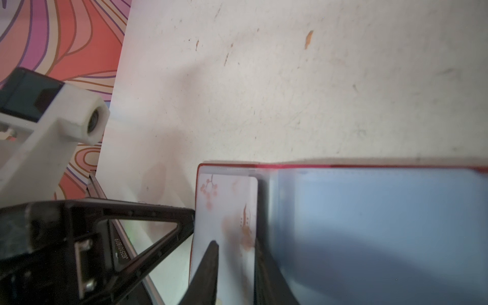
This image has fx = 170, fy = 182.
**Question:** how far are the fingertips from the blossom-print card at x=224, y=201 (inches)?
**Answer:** It's 1.1 in.

